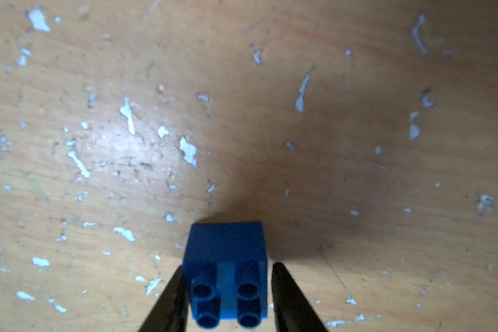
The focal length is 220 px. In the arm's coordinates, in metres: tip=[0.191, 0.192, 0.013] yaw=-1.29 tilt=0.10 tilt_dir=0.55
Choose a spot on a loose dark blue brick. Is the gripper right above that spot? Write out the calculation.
Loose dark blue brick: pixel (226, 262)
Where the gripper would land: (225, 277)
Error right in the picture: about 0.001 m
Error up in the picture: about 0.018 m
Picture right, in the arm's axes = (cos(yaw), sin(yaw)) = (cos(-1.29), sin(-1.29)) = (0.277, -0.961)
Picture up, in the arm's axes = (-sin(yaw), cos(yaw)) = (0.961, 0.277)
Move = error right * picture right + error up * picture up = 0.001 * (0.277, -0.961) + 0.018 * (0.961, 0.277) = (0.018, 0.004) m
Goal = tip + move = (0.191, 0.192) + (0.018, 0.004) = (0.209, 0.196) m
Length of the move = sqrt(0.018^2 + 0.004^2) = 0.018 m
Lined up (within 0.02 m)? 0.018 < 0.02, so yes
